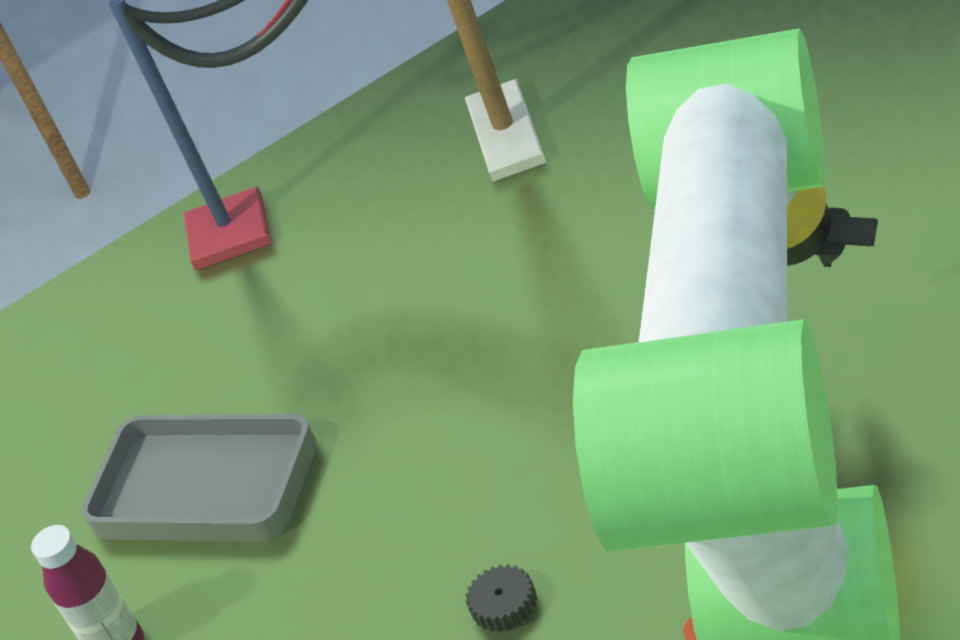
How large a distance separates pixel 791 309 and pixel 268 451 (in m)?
0.436

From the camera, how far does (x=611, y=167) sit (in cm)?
192.6

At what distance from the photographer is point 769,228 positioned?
123.6 centimetres

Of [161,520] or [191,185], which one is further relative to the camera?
[191,185]

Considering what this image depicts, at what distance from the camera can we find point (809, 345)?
108.1cm

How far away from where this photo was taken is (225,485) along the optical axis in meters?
1.777

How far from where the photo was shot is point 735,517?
1054 millimetres

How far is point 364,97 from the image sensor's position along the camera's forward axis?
2.101m

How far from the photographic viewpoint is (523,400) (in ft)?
5.757

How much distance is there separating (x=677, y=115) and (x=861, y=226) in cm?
24.5

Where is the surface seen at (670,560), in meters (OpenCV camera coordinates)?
(0.138, 0.174, 1.598)

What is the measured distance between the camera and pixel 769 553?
114.9 cm

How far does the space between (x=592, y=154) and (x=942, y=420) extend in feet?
1.515

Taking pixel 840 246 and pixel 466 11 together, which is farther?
pixel 466 11

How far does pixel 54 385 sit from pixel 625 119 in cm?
55.6

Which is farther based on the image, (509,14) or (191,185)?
(191,185)

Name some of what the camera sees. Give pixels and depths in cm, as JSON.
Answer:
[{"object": "tray", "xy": [200, 478], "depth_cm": 179.1}]

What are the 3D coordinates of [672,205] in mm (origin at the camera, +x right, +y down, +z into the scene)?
(110, -66, 1265)
